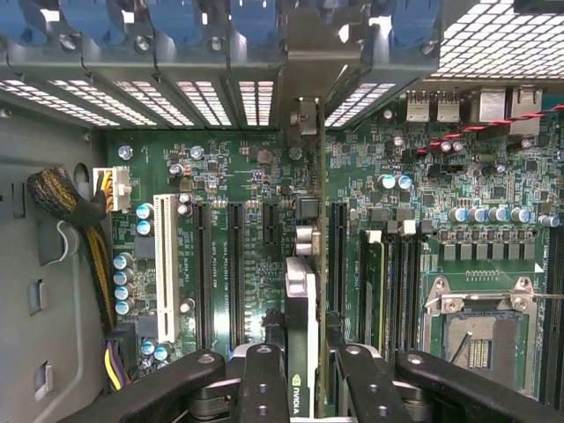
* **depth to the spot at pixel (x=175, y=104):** 0.143 m
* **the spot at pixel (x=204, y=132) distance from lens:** 0.206 m
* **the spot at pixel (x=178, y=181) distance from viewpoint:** 0.208 m
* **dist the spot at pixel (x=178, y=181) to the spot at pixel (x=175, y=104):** 0.072 m
